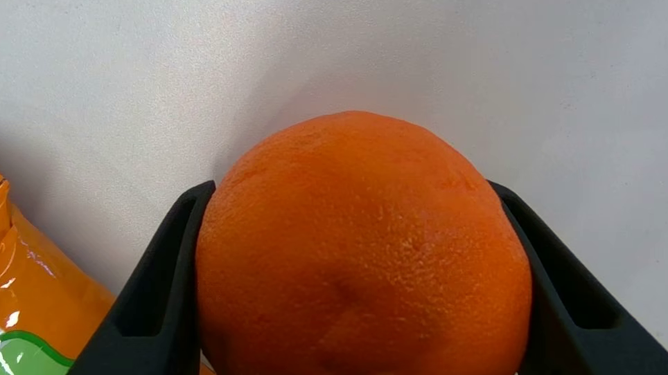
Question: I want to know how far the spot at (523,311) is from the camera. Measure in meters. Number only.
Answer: 0.082

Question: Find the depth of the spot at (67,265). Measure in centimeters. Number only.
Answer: 11.9

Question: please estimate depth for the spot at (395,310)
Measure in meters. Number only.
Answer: 0.072

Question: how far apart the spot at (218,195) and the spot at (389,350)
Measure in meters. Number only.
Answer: 0.046

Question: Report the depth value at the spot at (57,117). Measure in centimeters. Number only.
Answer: 12.2

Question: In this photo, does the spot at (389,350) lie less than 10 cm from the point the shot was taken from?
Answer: yes

